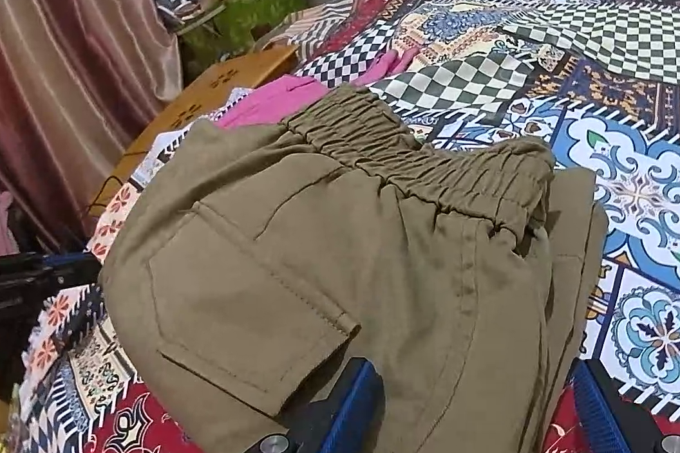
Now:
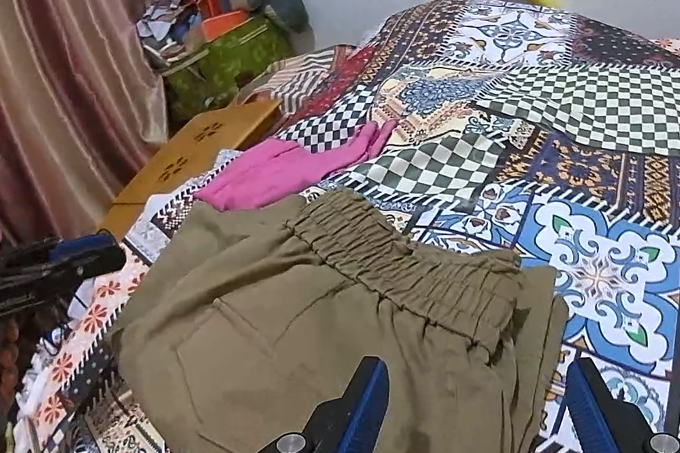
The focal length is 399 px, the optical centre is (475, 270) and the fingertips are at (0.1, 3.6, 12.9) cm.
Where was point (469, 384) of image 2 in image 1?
[493, 275]
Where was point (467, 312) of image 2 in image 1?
[486, 193]
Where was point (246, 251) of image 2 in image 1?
[234, 149]
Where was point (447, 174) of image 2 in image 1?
[471, 91]
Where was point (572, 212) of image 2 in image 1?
[607, 128]
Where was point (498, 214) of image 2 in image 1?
[528, 127]
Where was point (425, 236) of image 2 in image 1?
[447, 146]
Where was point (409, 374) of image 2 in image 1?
[417, 272]
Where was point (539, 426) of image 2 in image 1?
[579, 347]
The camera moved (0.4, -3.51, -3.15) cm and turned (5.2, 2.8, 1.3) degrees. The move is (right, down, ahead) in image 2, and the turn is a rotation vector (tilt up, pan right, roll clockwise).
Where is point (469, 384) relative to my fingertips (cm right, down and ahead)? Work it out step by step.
Match in image 1: (493, 275)
Lens distortion: small
With the camera's turn undone = (493, 275) rotated by (-5.2, -2.8, -1.3) degrees = (474, 311)
Disparity in y = 311 - 384 = -73 px
Pixels from centre = 311 - 270 = 41 px
Depth = (focal length × move down - pixels from centre × move ahead) / disparity = (399 × (-3.51) - 41 × (-3.15)) / (-73) = (-1400.49 - (-129.15)) / (-73) = -1271.34 / (-73) = 17.4 cm
Right of the camera = (x - centre x) × depth / focal length = (469 - 475) × 17.4 / 399 = -0.3 cm
Down from the camera = (y - centre y) × depth / focal length = (384 - 270) × 17.4 / 399 = 5.0 cm
From the fingertips = (right, down, depth) - fingertips = (-0.3, 5.0, 17.4) - (0.1, 3.6, 12.9) = (-0.4, 1.4, 4.5) cm
Between the fingers? no
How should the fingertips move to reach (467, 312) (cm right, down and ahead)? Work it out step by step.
Match in image 1: (486, 193)
Lens distortion: small
With the camera's turn undone = (486, 193) rotated by (-5.2, -2.8, -1.3) degrees = (465, 230)
Disparity in y = 230 - 312 = -82 px
Pixels from centre = 230 - 270 = -40 px
Depth = (focal length × move down - pixels from centre × move ahead) / disparity = (399 × (-3.51) - (-40) × (-3.15)) / (-82) = (-1400.49 - 126) / (-82) = -1526.49 / (-82) = 18.6 cm
Right of the camera = (x - centre x) × depth / focal length = (467 - 475) × 18.6 / 399 = -0.4 cm
Down from the camera = (y - centre y) × depth / focal length = (312 - 270) × 18.6 / 399 = 2.0 cm
From the fingertips = (right, down, depth) - fingertips = (-0.4, 2.0, 18.6) - (0.1, 3.6, 12.9) = (-0.5, -1.6, 5.7) cm
Between the fingers? no
